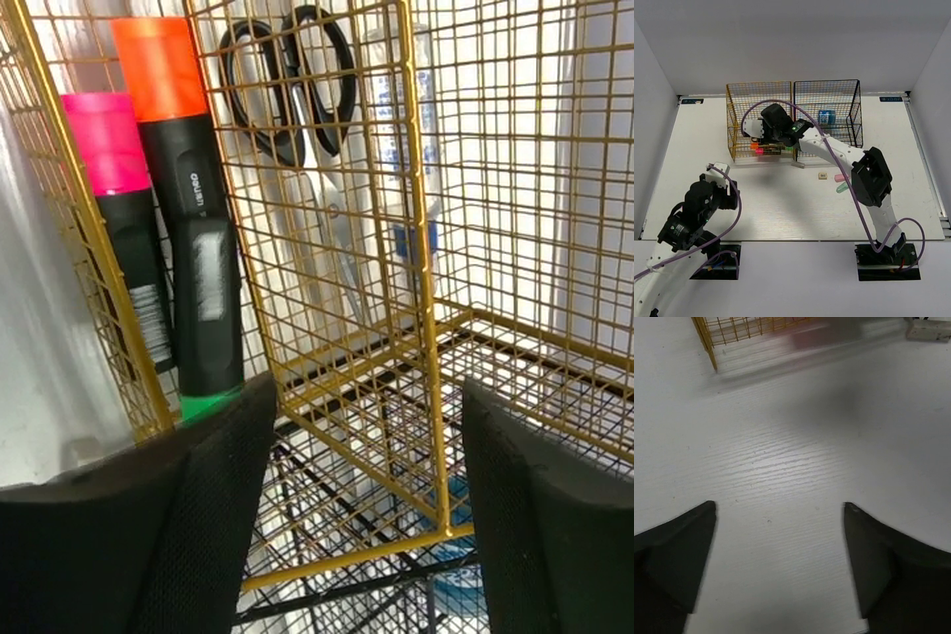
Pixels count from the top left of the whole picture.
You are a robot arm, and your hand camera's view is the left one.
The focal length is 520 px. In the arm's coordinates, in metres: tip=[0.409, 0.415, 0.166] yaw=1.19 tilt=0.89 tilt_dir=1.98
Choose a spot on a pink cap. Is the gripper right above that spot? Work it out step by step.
Pink cap: at (102, 142)
Spot straight below the gripper: (239, 318)
Gap right in the image ≈ -0.039 m
Gap up in the image ≈ 0.066 m
Image right, in the arm's axes = (cos(yaw), sin(yaw)) = (cos(1.19), sin(1.19)) = (0.372, 0.928)
Image up, in the arm's axes = (-sin(yaw), cos(yaw)) = (-0.928, 0.372)
Move = gap right * image right + gap up * image up = -0.039 * (0.372, 0.928) + 0.066 * (-0.928, 0.372) = (-0.076, -0.012) m
New position = tip + move = (0.409, 0.415) + (-0.076, -0.012) = (0.333, 0.403) m
Length of the move = sqrt((-0.076)^2 + (-0.012)^2) = 0.077 m
Lined up (within 0.02 m)? 0.077 >= 0.02, so no
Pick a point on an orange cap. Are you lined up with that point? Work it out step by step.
Orange cap: at (160, 66)
Spot straight below the gripper: (239, 318)
Gap right in the image ≈ -0.019 m
Gap up in the image ≈ 0.091 m
Image right, in the arm's axes = (cos(yaw), sin(yaw)) = (cos(1.19), sin(1.19)) = (0.372, 0.928)
Image up, in the arm's axes = (-sin(yaw), cos(yaw)) = (-0.928, 0.372)
Move = gap right * image right + gap up * image up = -0.019 * (0.372, 0.928) + 0.091 * (-0.928, 0.372) = (-0.092, 0.016) m
New position = tip + move = (0.409, 0.415) + (-0.092, 0.016) = (0.317, 0.431) m
Length of the move = sqrt((-0.092)^2 + 0.016^2) = 0.093 m
Lined up (within 0.02 m)? 0.093 >= 0.02, so no
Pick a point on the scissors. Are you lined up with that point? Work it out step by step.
Scissors: at (296, 92)
Spot straight below the gripper: (239, 318)
Gap right in the image ≈ 0.038 m
Gap up in the image ≈ 0.088 m
Image right, in the arm's axes = (cos(yaw), sin(yaw)) = (cos(1.19), sin(1.19)) = (0.372, 0.928)
Image up, in the arm's axes = (-sin(yaw), cos(yaw)) = (-0.928, 0.372)
Move = gap right * image right + gap up * image up = 0.038 * (0.372, 0.928) + 0.088 * (-0.928, 0.372) = (-0.068, 0.068) m
New position = tip + move = (0.409, 0.415) + (-0.068, 0.068) = (0.341, 0.483) m
Length of the move = sqrt((-0.068)^2 + 0.068^2) = 0.096 m
Lined up (within 0.02 m)? 0.096 >= 0.02, so no
